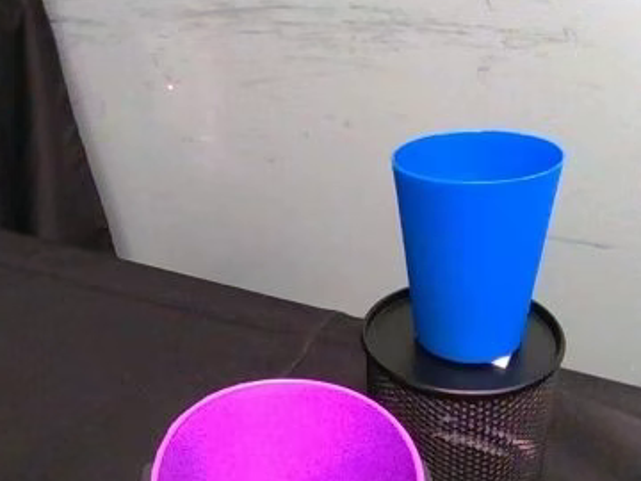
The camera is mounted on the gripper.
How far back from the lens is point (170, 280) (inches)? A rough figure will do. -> Around 22in.
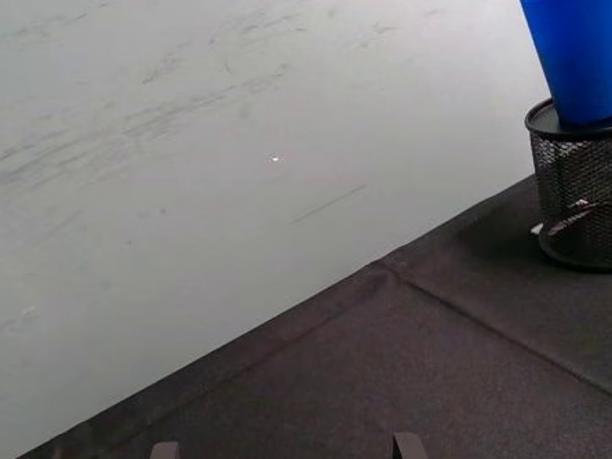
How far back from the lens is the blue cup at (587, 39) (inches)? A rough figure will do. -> Around 13in.
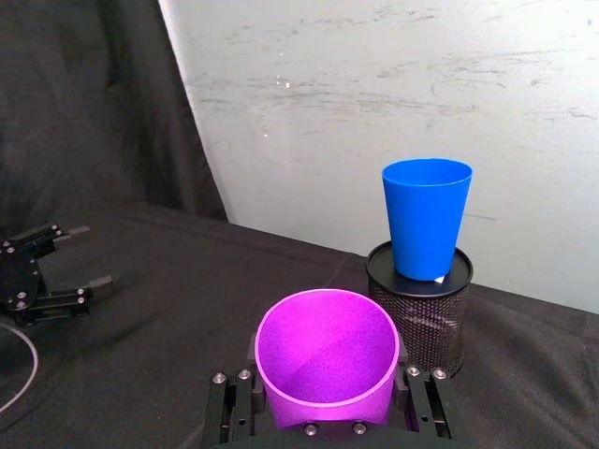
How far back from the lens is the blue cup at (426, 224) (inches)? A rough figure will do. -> Around 10in.
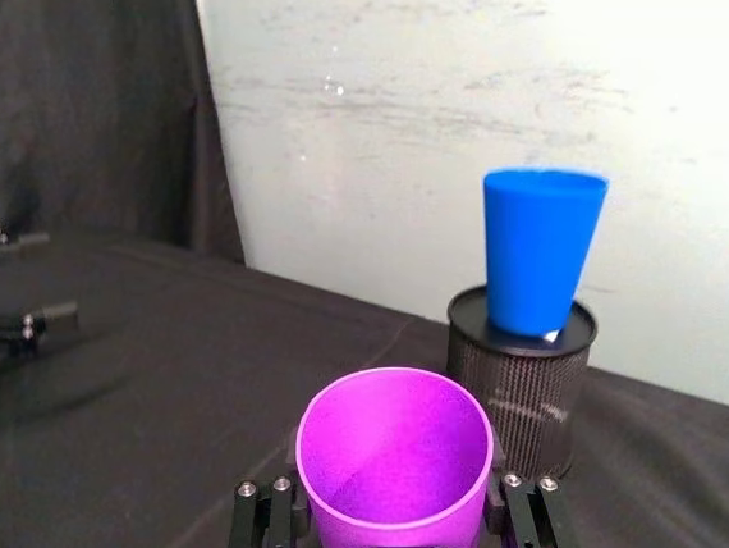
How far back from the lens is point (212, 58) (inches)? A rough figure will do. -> Around 36in.
